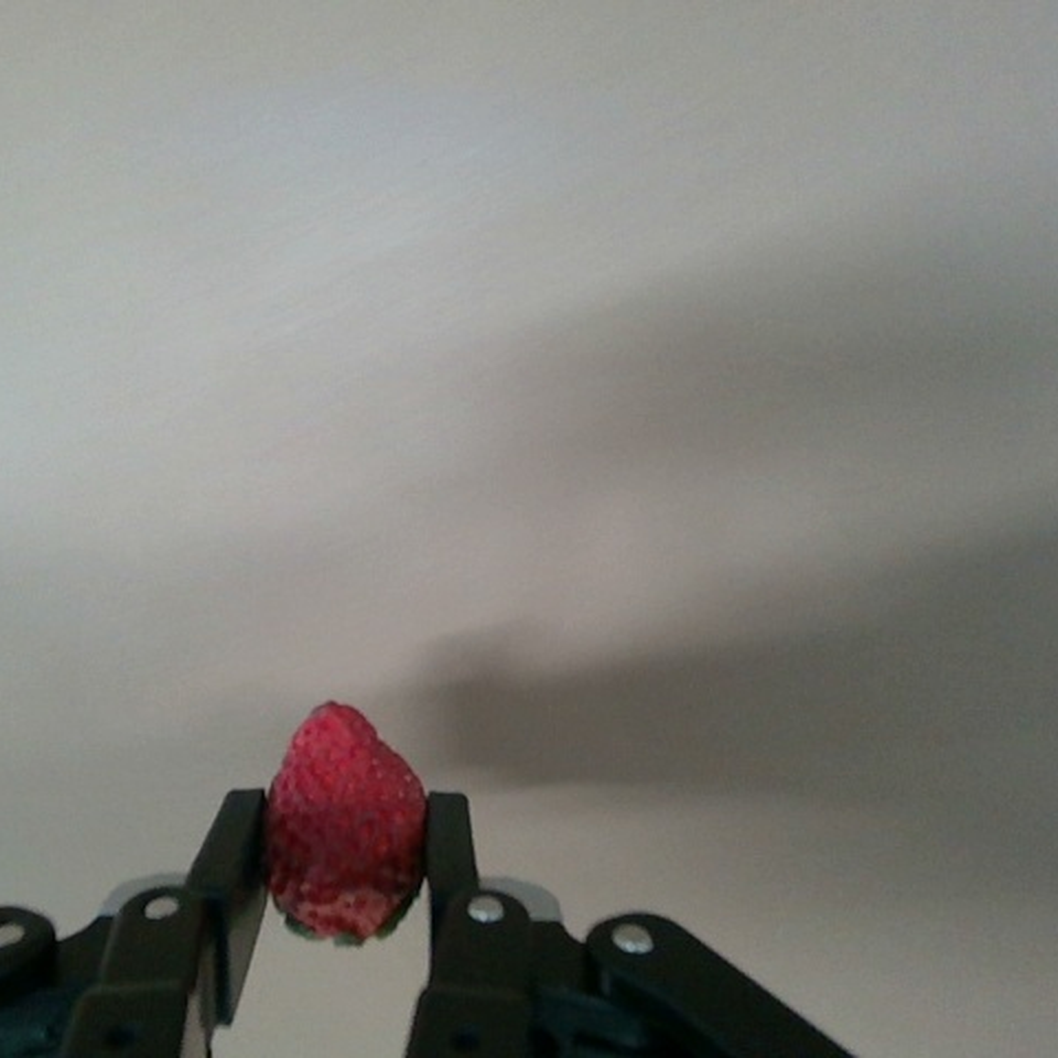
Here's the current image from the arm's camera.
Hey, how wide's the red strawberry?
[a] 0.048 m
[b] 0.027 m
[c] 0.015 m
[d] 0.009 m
b
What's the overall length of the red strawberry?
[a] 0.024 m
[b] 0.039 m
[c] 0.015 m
b
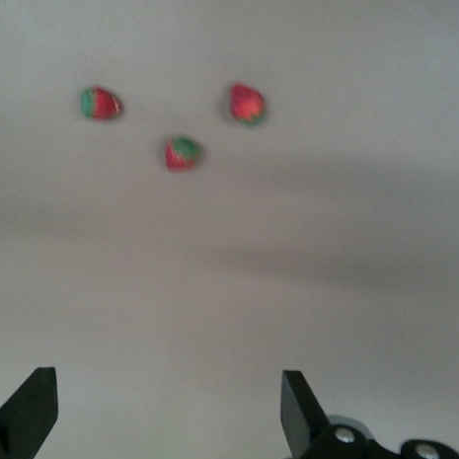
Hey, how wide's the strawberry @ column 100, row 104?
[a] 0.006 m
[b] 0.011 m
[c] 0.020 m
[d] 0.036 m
d
